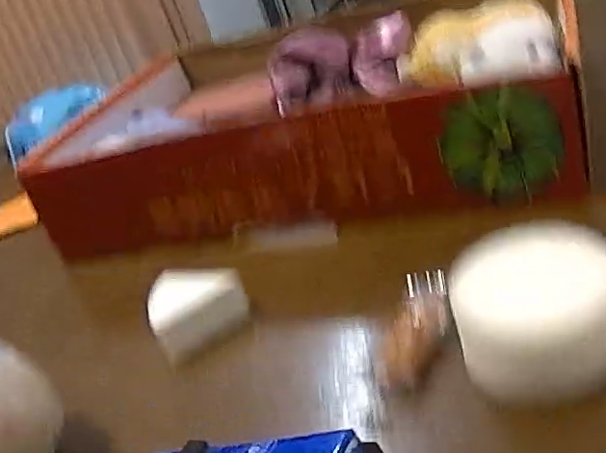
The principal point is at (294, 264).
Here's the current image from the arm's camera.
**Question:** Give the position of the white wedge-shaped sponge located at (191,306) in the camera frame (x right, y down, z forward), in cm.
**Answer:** (-4.0, 0.7, 30.9)

